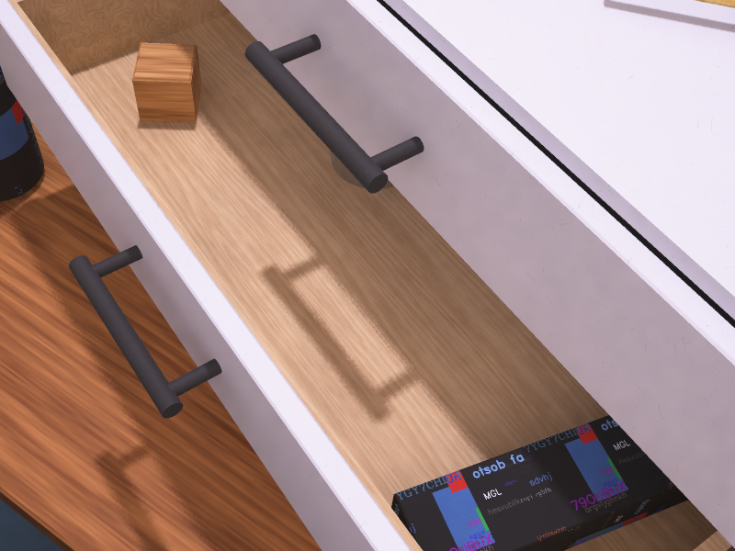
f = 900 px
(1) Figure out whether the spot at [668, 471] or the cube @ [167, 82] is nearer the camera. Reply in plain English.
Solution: The spot at [668, 471] is nearer.
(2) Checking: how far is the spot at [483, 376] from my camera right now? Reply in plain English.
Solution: Estimated at 49.2 cm.
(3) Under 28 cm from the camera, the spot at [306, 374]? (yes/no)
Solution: No
